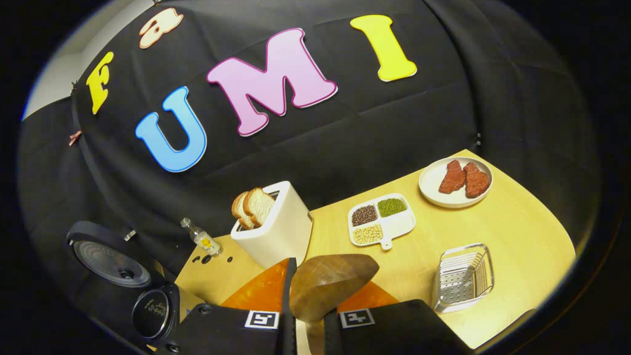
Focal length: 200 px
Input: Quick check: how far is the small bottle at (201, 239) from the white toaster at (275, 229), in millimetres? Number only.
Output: 353
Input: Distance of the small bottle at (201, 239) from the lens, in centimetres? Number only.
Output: 54.3
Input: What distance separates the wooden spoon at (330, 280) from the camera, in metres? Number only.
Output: 0.068
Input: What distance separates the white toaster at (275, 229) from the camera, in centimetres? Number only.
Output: 38.1
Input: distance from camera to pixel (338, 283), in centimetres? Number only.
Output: 6.7
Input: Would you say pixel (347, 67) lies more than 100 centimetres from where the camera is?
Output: No.
